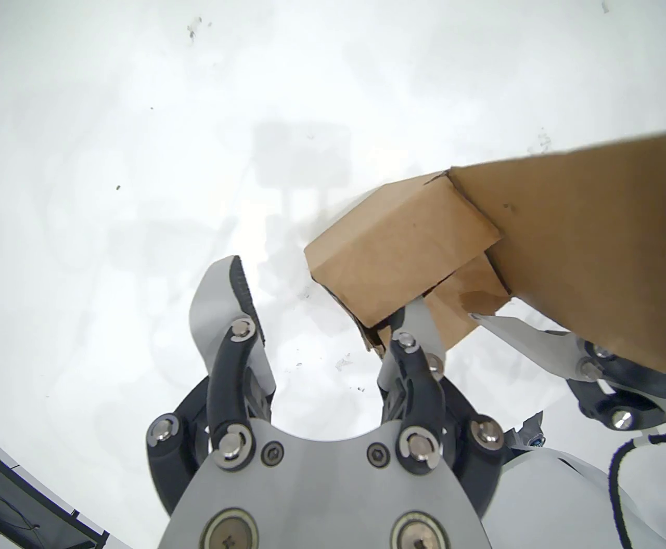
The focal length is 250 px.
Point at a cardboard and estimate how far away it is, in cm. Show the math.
Location: (414, 231)
Endpoints: (335, 295), (461, 196)
Apparent span = √((461 − 335)² + (295 − 196)²) = 160 px
Real span ≈ 6.8 cm
Distance from the camera = focal length × real span / apparent span = 250 × 6.8 / 160 = 10.6 cm
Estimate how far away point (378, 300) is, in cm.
10.8
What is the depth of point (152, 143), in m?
0.16
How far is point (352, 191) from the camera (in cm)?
18.5
